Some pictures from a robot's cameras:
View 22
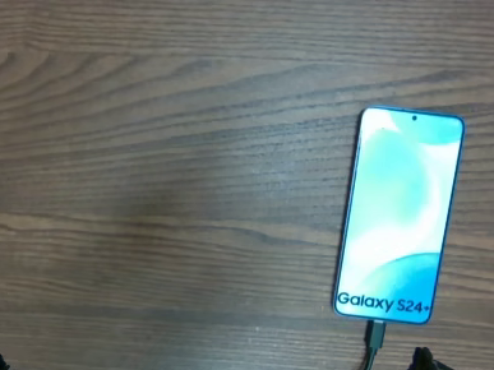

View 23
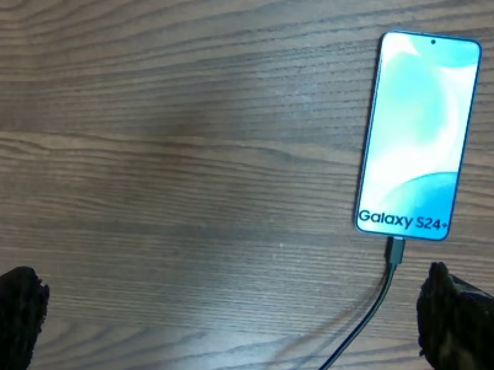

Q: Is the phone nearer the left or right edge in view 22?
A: Right
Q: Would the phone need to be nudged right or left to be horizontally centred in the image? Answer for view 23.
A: Left
